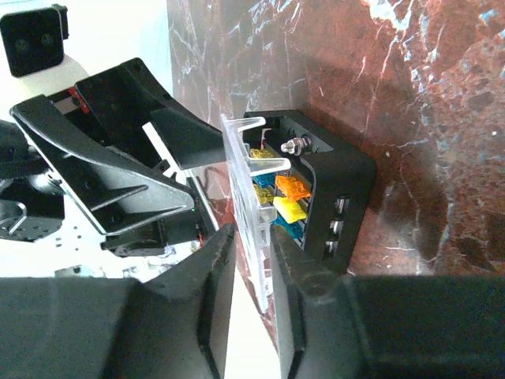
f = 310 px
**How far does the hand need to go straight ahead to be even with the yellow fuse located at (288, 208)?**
1.3 cm

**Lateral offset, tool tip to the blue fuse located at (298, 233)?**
2.9 cm right

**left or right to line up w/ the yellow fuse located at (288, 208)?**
right

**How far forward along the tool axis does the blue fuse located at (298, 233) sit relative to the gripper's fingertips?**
0.5 cm

